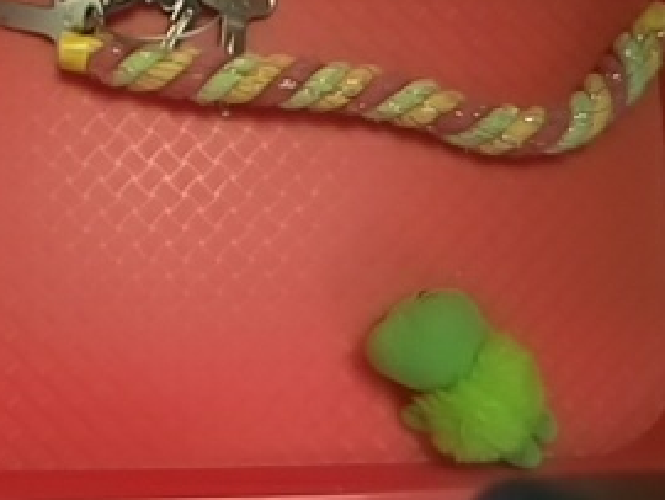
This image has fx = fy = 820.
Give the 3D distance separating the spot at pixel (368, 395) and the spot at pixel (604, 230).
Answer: ~107 millimetres
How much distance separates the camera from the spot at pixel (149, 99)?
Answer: ~293 millimetres
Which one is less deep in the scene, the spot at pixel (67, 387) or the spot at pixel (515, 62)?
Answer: The spot at pixel (67, 387)
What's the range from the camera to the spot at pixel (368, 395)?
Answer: ~296 millimetres
